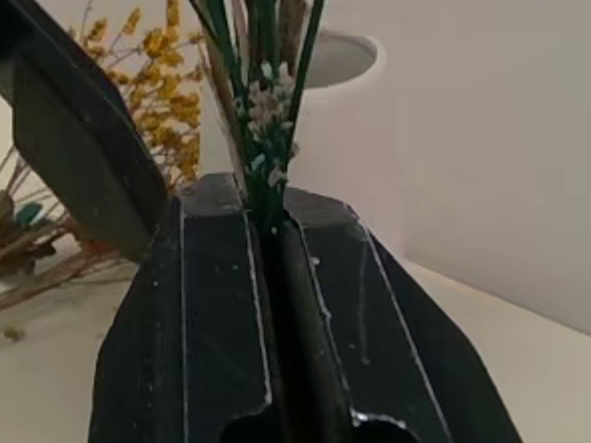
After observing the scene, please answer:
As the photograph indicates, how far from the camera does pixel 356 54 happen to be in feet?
0.838

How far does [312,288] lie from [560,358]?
297 millimetres

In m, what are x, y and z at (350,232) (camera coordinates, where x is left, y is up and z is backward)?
(-0.005, -0.001, -0.081)

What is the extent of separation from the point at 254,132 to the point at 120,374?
0.028m

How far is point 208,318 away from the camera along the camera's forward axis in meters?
0.067

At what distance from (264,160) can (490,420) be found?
0.032 metres

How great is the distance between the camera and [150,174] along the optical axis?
0.141 metres

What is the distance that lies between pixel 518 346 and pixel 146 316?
303mm

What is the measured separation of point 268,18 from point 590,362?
303 mm

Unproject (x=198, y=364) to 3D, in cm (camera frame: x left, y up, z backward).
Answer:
(0.8, -1.1, -6.3)

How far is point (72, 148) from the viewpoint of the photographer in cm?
14.8

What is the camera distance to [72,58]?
0.481 feet

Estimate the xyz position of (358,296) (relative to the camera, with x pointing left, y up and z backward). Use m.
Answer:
(-0.005, -0.006, -0.072)

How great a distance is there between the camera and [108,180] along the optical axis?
143 mm

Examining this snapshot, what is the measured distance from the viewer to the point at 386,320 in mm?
71

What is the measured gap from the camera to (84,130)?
0.466 ft

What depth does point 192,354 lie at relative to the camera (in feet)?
0.209
